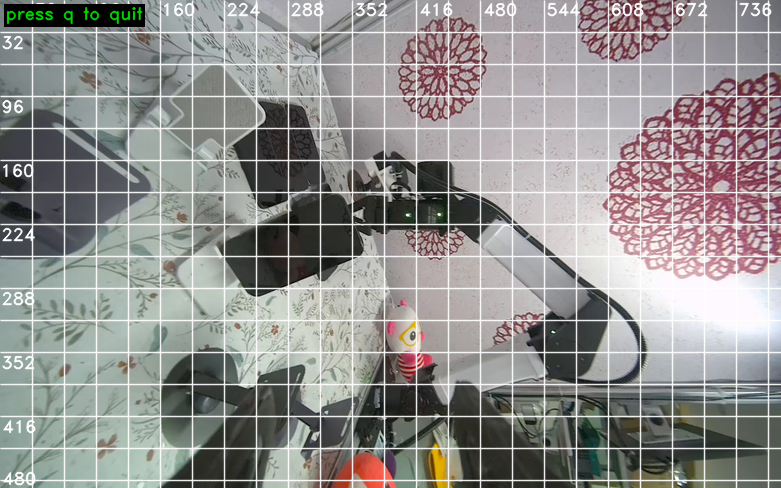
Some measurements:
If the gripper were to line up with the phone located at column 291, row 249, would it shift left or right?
Left
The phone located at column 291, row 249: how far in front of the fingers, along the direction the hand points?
~20.3 centimeters
